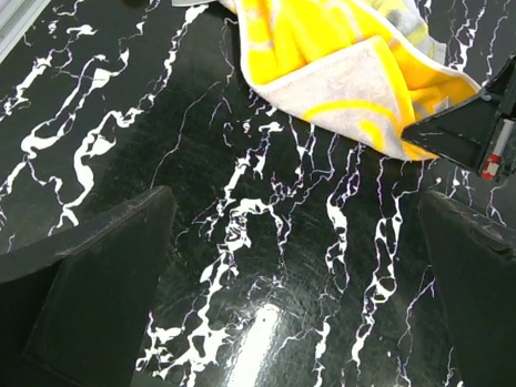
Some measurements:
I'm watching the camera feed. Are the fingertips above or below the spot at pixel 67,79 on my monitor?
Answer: The fingertips appear below the spot at pixel 67,79 in the photo.
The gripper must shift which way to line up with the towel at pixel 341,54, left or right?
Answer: Easy: right.
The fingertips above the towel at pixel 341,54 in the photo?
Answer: No.
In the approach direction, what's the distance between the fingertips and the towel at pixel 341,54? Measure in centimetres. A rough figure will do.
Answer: 24 centimetres along the approach axis.
